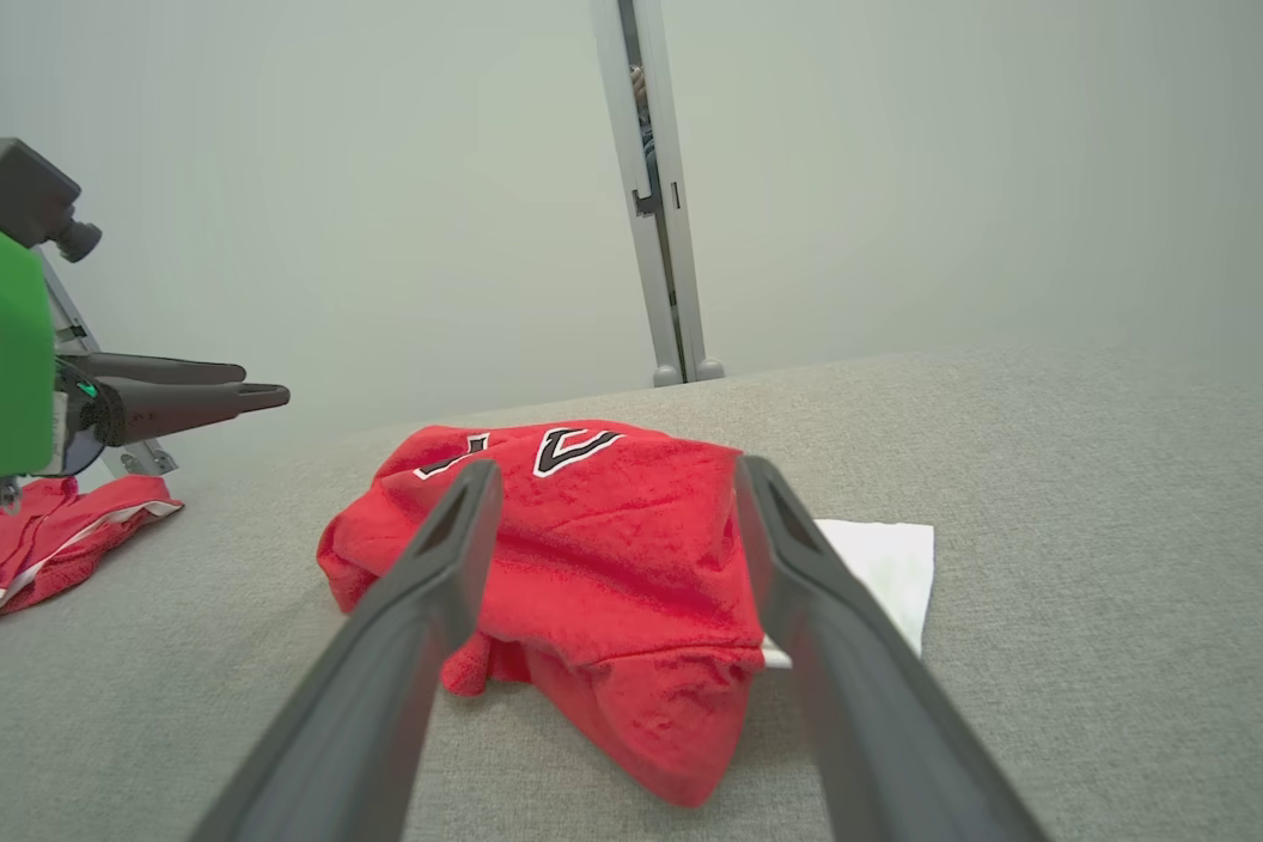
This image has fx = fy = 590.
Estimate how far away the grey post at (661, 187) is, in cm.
81.2
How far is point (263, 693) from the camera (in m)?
0.316
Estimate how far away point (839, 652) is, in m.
0.072
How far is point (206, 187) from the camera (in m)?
0.872
